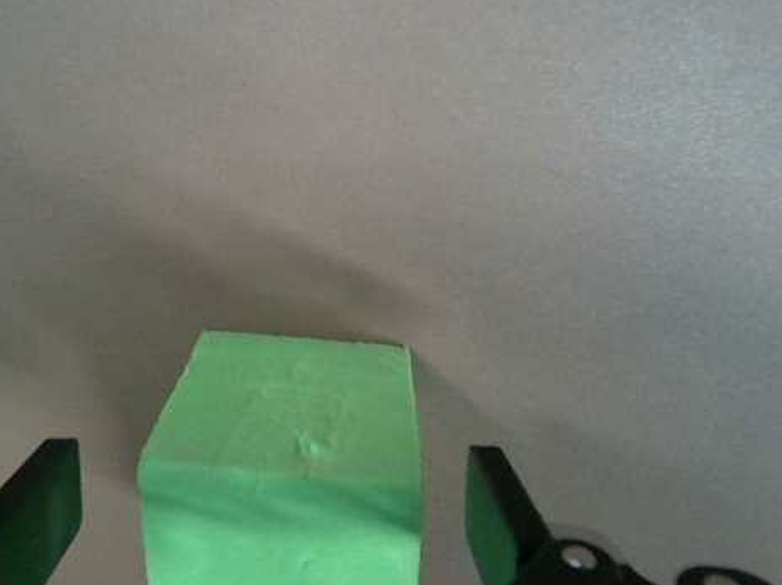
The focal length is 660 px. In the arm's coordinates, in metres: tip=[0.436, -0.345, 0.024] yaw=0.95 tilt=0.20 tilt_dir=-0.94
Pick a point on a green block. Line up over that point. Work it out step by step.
Green block: at (279, 475)
Where the gripper would land: (274, 477)
Error right in the picture ≈ 0.005 m
Error up in the picture ≈ 0.019 m
Picture right, in the arm's axes = (cos(yaw), sin(yaw)) = (cos(0.95), sin(0.95)) = (0.582, 0.813)
Picture up, in the arm's axes = (-sin(yaw), cos(yaw)) = (-0.813, 0.582)
Move = error right × picture right + error up × picture up = 0.005 × (0.582, 0.813) + 0.019 × (-0.813, 0.582) = (-0.013, 0.015) m
Target = tip + move = (0.436, -0.345) + (-0.013, 0.015) = (0.423, -0.330) m
Distance to move = √((-0.013)² + 0.015²) = 0.01985 m
Lined up to begin with (within 0.02 m)? 0.01985 < 0.02, so yes
